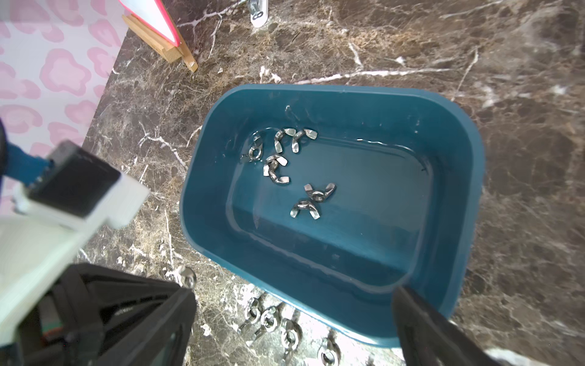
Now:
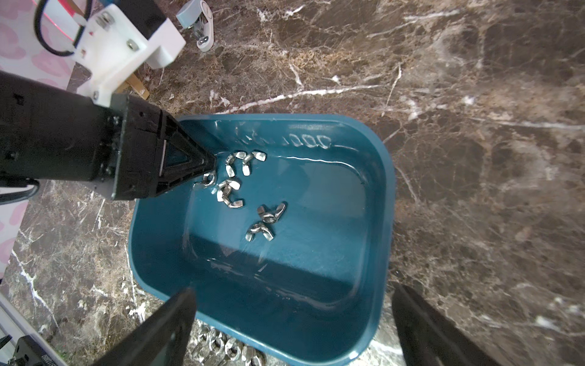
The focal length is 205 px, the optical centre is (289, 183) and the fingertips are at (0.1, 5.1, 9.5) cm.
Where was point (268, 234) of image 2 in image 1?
[315, 212]
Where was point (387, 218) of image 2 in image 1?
[471, 204]
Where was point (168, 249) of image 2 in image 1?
[213, 215]
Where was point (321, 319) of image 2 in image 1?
[366, 301]
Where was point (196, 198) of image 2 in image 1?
[241, 171]
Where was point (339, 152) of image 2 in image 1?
[402, 134]
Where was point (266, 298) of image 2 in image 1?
[308, 273]
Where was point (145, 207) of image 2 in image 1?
[196, 170]
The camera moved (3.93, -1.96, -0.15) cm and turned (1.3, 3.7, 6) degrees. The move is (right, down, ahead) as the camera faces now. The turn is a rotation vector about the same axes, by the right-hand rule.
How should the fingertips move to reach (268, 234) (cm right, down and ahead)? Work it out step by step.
In image 1: (315, 212)
Lens distortion: small
Without the rotation = (315, 212) rotated by (-1.3, -3.7, -6) degrees = (305, 214)
Shift in x = 305 - 268 = 37 px
Pixels from centre = 305 - 289 = 16 px
Depth = (focal length × move right - pixels from centre × move ahead) / shift = (205 × 3.93 - 16 × (-0.15)) / 37 = (805.65 - (-2.4)) / 37 = 808.05 / 37 = 21.8 cm
Right of the camera ≈ -2.3 cm
Down from the camera ≈ 5.1 cm
Offset = (right, down, depth) - fingertips = (-2.3, 5.1, 21.8) - (0.1, 5.1, 9.5) = (-2.4, 0.0, 12.3) cm
Is that point where the fingertips would close? no
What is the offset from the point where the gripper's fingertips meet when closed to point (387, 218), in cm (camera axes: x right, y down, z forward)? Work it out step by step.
In image 1: (471, 204)
Lens distortion: small
Without the rotation = (471, 204) rotated by (-1.3, -3.7, -6) degrees = (450, 190)
Shift in x = 450 - 387 = 63 px
Pixels from centre = 450 - 289 = 161 px
Depth = (focal length × move right - pixels from centre × move ahead) / shift = (205 × 3.93 - 161 × (-0.15)) / 63 = (805.65 - (-24.15)) / 63 = 829.8 / 63 = 13.2 cm
Right of the camera ≈ 6.3 cm
Down from the camera ≈ 2.1 cm
Offset = (right, down, depth) - fingertips = (6.3, 2.1, 13.2) - (0.1, 5.1, 9.5) = (6.2, -3.0, 3.7) cm
Is that point where the fingertips would close? no
